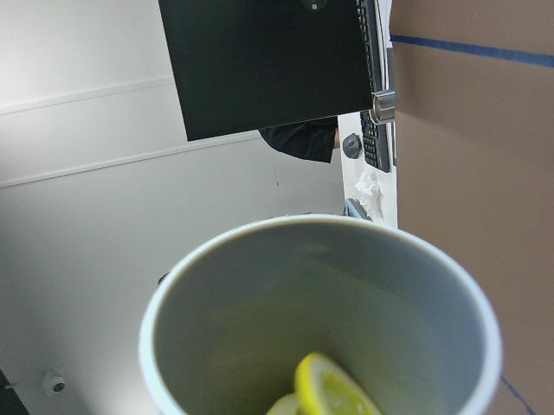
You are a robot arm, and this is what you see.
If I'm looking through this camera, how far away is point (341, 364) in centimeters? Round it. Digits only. 15
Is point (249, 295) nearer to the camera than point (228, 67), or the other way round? point (249, 295)
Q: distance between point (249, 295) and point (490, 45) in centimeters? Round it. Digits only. 41
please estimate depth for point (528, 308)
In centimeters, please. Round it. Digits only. 44
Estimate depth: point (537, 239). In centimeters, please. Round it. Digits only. 41
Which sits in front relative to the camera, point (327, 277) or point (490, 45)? point (327, 277)
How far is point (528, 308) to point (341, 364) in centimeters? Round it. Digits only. 39
